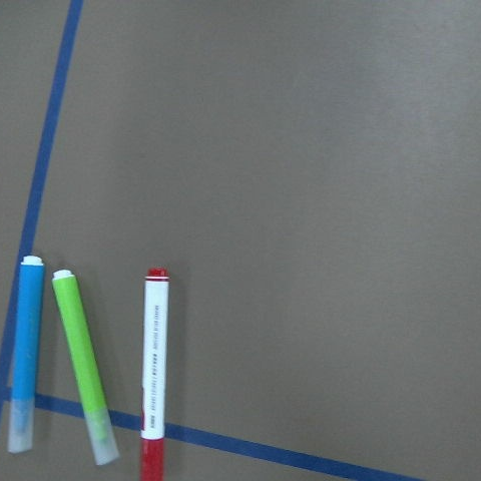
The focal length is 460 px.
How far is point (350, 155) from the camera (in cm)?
32.0
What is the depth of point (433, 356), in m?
0.301
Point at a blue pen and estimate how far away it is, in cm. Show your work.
Position in the image: (31, 271)
Endpoints: (19, 451), (33, 256)
Apparent size = √((33 − 19)² + (451 − 256)²) = 196 px
Real size ≈ 13.2 cm
Depth = focal length × real size / apparent size = 460 × 13.2 / 196 = 31.0 cm
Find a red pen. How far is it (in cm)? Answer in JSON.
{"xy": [155, 293], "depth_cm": 30.2}
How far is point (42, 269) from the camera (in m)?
0.319
